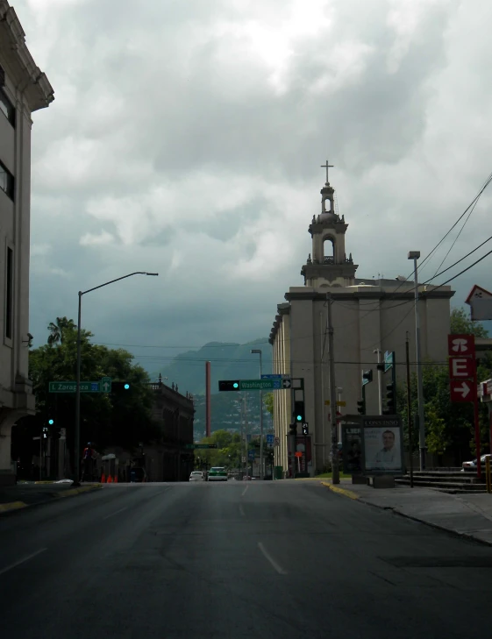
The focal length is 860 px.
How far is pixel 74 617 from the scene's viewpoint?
917cm

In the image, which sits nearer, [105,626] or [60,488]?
[105,626]

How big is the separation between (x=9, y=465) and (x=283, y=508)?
19330mm

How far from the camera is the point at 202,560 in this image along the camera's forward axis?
13.7 metres

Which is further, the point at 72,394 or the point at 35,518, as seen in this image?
the point at 72,394

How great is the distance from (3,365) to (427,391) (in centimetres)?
4067

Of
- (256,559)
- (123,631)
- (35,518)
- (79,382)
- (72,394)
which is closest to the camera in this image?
(123,631)

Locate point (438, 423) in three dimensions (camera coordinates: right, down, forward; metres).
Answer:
(14.69, 7.98, 65.75)

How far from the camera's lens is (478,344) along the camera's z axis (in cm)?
7875

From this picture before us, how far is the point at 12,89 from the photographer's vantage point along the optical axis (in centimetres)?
3900

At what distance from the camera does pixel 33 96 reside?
41094 millimetres

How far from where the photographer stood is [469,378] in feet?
106

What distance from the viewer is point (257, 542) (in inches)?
643

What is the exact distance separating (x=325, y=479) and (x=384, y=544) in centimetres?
3179

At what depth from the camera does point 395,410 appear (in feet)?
127

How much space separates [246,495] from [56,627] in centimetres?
2294

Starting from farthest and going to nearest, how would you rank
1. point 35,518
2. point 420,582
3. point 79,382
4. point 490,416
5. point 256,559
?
1. point 79,382
2. point 490,416
3. point 35,518
4. point 256,559
5. point 420,582

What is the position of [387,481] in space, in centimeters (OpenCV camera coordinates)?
(570, 655, 3469)

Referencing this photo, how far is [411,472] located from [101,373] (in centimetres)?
3801

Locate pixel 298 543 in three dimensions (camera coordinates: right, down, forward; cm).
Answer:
(99, 421, 1612)

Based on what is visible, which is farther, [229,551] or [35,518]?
[35,518]

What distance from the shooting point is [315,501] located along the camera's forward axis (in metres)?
28.1

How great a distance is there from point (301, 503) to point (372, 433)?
814cm
